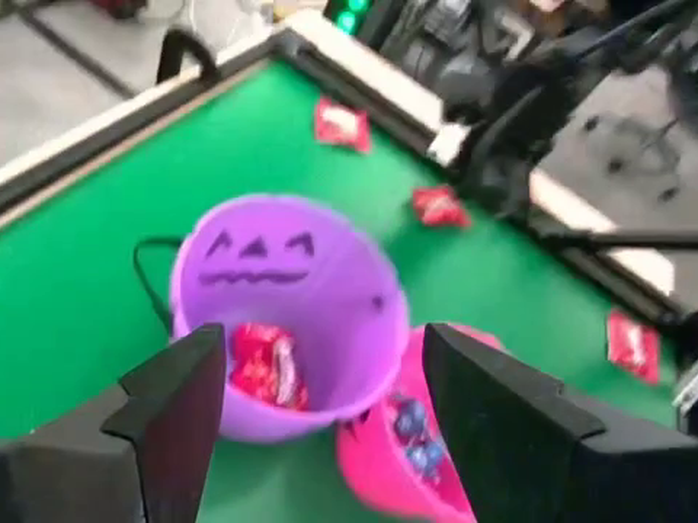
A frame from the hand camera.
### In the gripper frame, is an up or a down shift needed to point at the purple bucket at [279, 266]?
Go down.

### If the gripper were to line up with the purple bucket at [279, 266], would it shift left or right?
Left, judging by the image.

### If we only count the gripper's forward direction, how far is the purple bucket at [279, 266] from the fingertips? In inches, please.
About 12.3 in along the axis.

